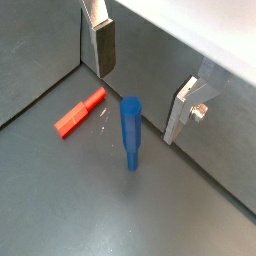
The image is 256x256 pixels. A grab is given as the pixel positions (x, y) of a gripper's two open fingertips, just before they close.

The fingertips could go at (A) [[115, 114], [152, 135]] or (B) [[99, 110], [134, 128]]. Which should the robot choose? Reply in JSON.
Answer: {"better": "A", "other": "finger_hits_object"}

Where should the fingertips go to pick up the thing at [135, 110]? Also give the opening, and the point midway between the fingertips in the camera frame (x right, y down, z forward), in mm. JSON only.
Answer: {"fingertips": [[112, 130], [150, 128]], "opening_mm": 44, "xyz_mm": [8, 0, 182]}

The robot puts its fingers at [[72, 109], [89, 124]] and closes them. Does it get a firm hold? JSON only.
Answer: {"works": true}

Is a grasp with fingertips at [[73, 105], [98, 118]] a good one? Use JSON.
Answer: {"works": true}

